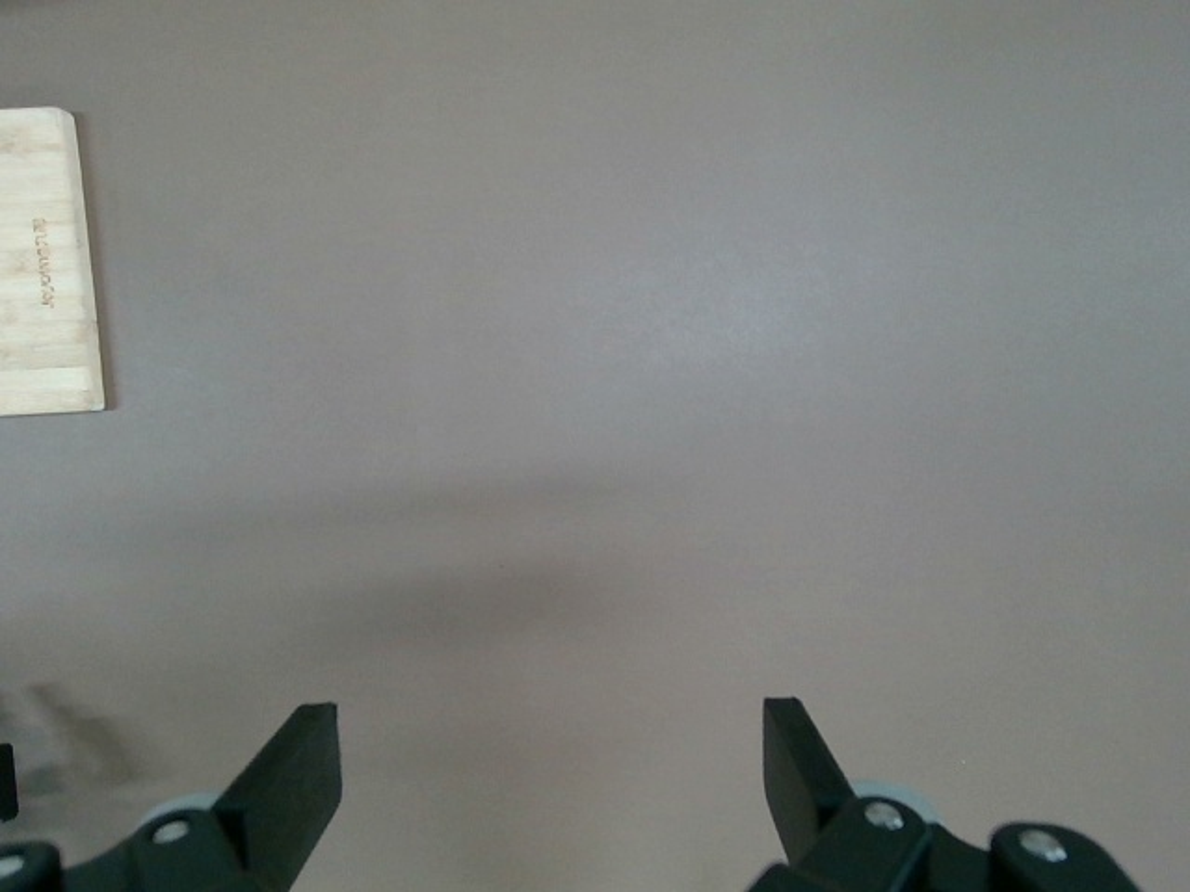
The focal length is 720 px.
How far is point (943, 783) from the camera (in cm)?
60.5
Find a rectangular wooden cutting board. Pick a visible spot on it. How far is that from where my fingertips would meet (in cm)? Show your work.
Where the fingertips would meet: at (552, 710), depth: about 16.4 cm
Rectangular wooden cutting board: at (51, 372), depth: about 57.5 cm
Ahead = object depth - fingertip depth = 57.5 - 16.4 = 41.1 cm
Right of the fingertips: about -43.2 cm
Down from the fingertips: about -12.1 cm
Total distance = sqrt(ahead^2 + right^2 + down^2) = sqrt(41.1^2 + (-43.2)^2 + (-12.1)^2) = 60.8 cm
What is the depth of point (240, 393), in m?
0.588
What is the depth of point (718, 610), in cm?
59.6
